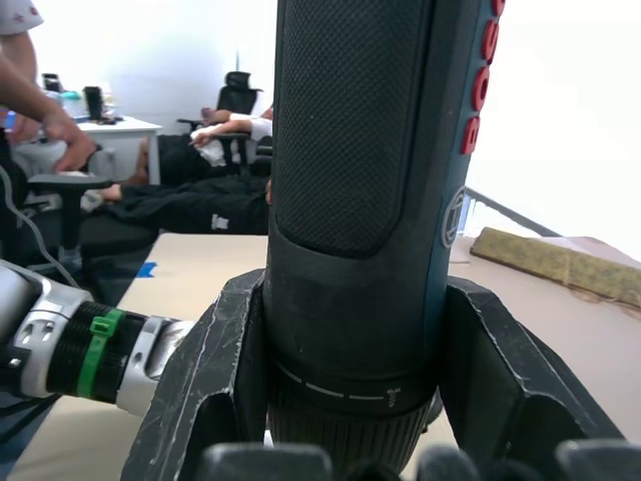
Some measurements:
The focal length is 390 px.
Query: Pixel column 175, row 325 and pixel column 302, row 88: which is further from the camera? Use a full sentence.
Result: Of pixel column 175, row 325 and pixel column 302, row 88, the one with the larger depth is pixel column 175, row 325.
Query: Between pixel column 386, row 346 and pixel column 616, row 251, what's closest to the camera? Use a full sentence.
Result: Of pixel column 386, row 346 and pixel column 616, row 251, the lower depth value goes to pixel column 386, row 346.
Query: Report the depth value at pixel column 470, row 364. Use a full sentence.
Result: From the viewpoint of this photo, pixel column 470, row 364 is 2.8in away.
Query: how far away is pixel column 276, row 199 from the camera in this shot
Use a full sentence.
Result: In camera coordinates, pixel column 276, row 199 has a depth of 2.6in.
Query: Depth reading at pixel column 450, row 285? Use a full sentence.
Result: Pixel column 450, row 285 is at a depth of 3.1in.
